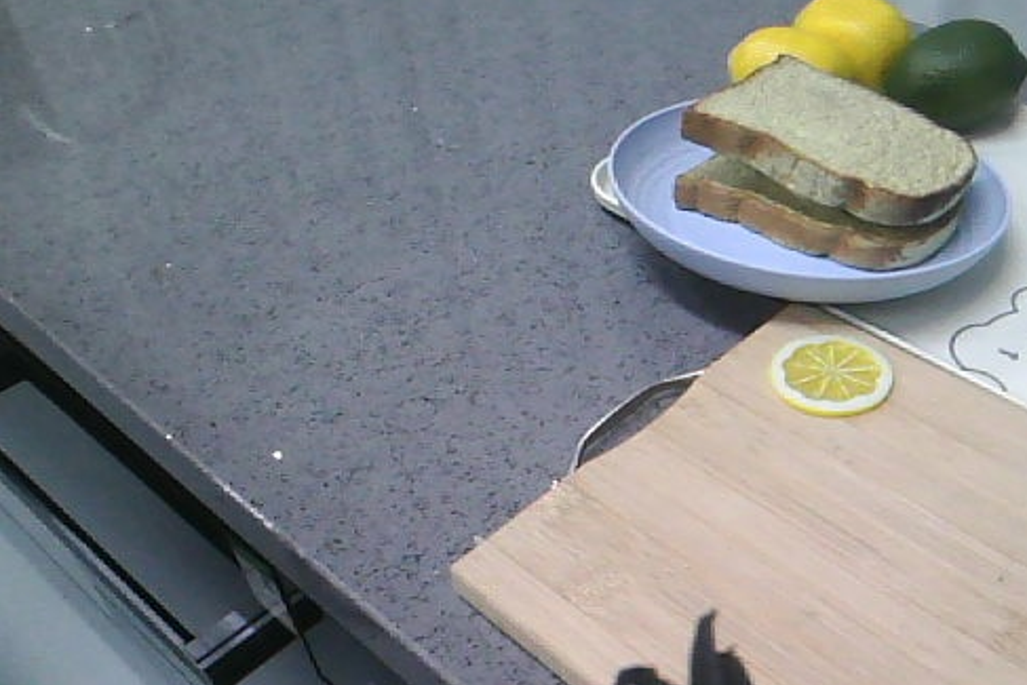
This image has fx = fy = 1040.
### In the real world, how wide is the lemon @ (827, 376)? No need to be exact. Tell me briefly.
58 mm or so.

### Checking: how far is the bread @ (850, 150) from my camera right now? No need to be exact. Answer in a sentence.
The depth is 548 mm.

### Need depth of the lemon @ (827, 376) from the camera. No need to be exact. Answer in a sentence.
Its depth is about 494 mm.

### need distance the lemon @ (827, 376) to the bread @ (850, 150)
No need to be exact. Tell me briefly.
Roughly 136 mm.

